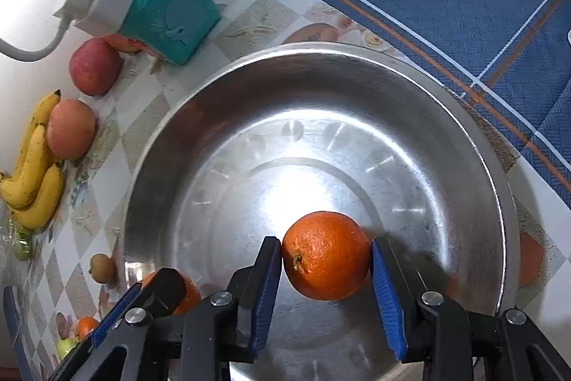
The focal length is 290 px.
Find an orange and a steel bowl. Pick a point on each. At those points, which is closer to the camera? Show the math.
Orange: pixel (325, 247), depth ≈ 11.2 cm
Steel bowl: pixel (299, 128), depth ≈ 17.8 cm
Depths: 11.2 < 17.8
Answer: orange
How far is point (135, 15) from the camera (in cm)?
16.5
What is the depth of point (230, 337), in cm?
6.7
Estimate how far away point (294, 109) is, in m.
0.180
